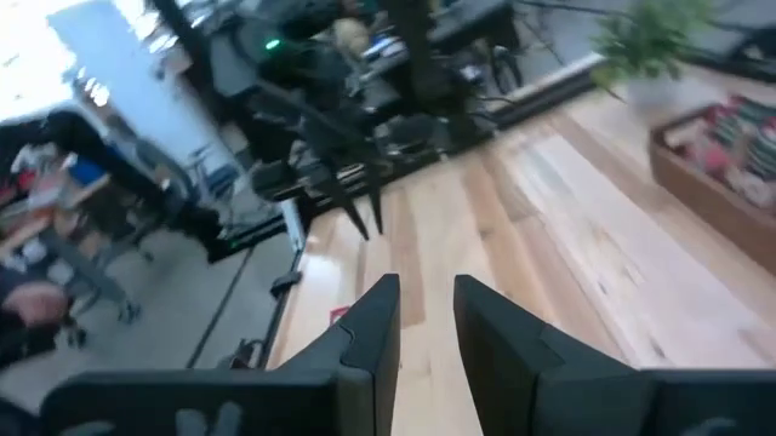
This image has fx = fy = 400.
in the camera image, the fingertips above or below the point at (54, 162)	below
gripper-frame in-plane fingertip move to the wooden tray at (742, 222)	right: 28.1 cm; down: 5.9 cm
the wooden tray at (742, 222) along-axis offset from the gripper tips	20.7 cm
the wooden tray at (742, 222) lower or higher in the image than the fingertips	higher
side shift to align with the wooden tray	right: 28.1 cm
